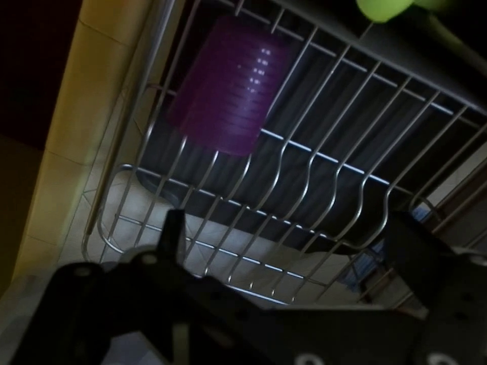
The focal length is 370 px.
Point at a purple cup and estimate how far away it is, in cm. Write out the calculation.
Position in the image: (230, 89)
Opposite edges: (203, 146), (259, 22)
Span in the image = √((259 − 203)² + (146 − 22)²) = 136 px
Physical span ≈ 10.8 cm
Distance = focal length × physical span ÷ span in the image = 370 × 10.8 ÷ 136 = 29.4 cm
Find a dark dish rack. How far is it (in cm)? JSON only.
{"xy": [337, 162], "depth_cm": 36.7}
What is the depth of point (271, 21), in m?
0.293
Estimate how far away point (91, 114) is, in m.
0.394
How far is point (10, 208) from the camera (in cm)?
124.2
